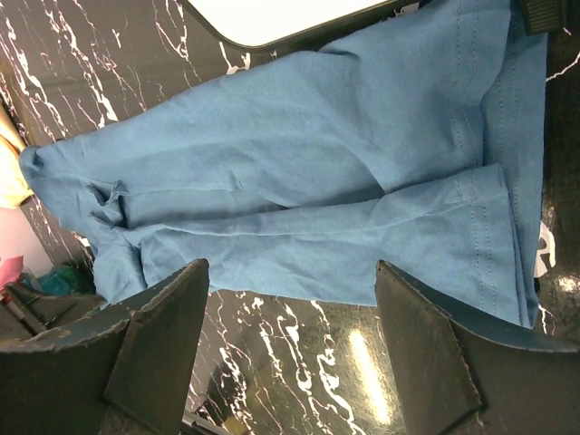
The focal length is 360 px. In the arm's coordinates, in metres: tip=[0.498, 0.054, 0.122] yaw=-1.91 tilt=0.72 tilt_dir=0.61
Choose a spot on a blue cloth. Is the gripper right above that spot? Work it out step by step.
Blue cloth: at (390, 144)
Where the gripper would land: (369, 203)
Gap right in the picture ≈ 0.009 m
Gap up in the picture ≈ 0.036 m
Picture right, in the arm's axes = (cos(yaw), sin(yaw)) = (cos(-1.91), sin(-1.91)) = (-0.333, -0.943)
Picture up, in the arm's axes = (-sin(yaw), cos(yaw)) = (0.943, -0.333)
Move = gap right · picture right + gap up · picture up = 0.009 · (-0.333, -0.943) + 0.036 · (0.943, -0.333) = (0.031, -0.020) m
Target = tip + move = (0.498, 0.054) + (0.031, -0.020) = (0.529, 0.034) m
Length of the move = √(0.031² + (-0.020)²) = 0.037 m
Lined up (within 0.02 m)? 0.037 ≥ 0.02, so no
